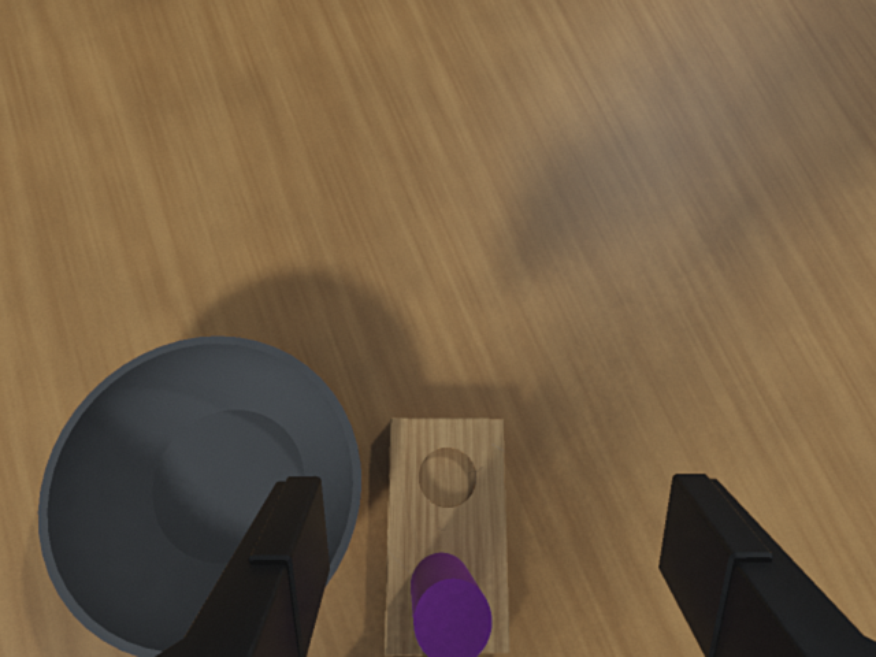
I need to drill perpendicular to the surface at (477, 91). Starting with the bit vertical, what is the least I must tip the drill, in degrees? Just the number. 0
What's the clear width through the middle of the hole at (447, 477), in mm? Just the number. 19
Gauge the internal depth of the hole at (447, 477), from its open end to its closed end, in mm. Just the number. 4
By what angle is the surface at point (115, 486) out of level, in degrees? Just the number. 37
